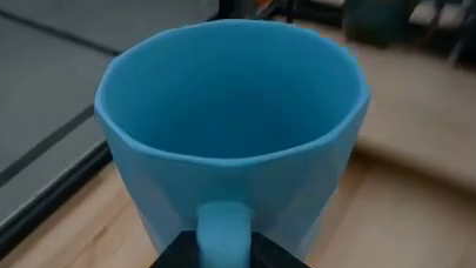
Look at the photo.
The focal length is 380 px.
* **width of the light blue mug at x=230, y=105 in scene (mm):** 78
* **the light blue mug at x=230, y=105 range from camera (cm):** 16.4
